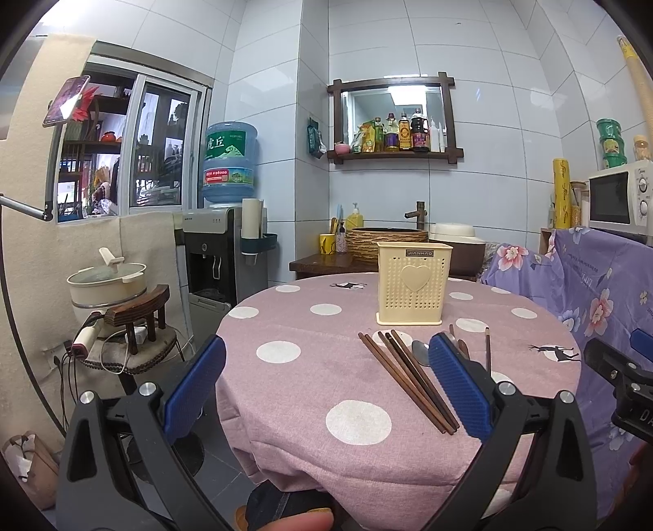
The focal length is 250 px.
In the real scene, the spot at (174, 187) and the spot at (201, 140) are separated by 0.294 m, point to point.
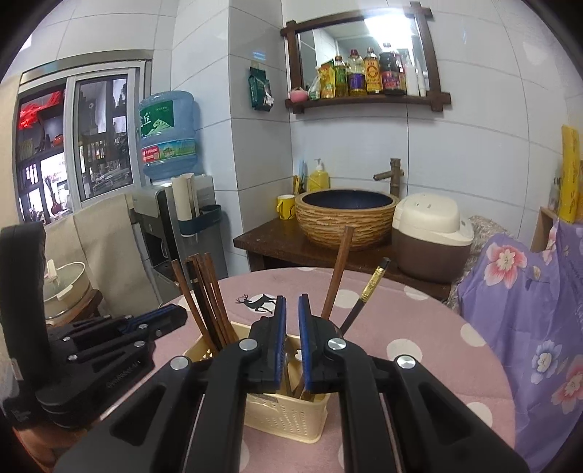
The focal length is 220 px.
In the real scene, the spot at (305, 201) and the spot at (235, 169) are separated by 0.307 m, point to point.
